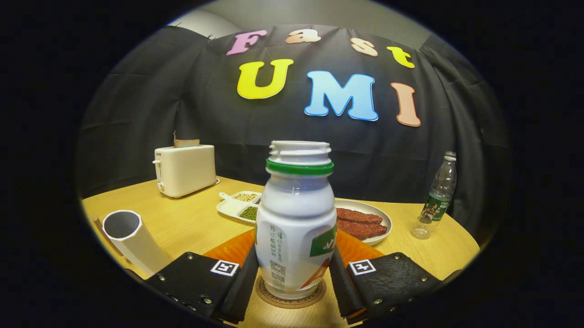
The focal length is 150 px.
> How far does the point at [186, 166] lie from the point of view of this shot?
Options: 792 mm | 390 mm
390 mm
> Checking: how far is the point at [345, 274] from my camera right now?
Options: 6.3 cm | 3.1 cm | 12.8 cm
6.3 cm
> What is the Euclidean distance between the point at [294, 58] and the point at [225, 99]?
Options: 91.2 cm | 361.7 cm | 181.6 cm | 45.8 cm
45.8 cm
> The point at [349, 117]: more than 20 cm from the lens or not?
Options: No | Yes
Yes
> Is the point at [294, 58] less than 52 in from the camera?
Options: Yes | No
Yes
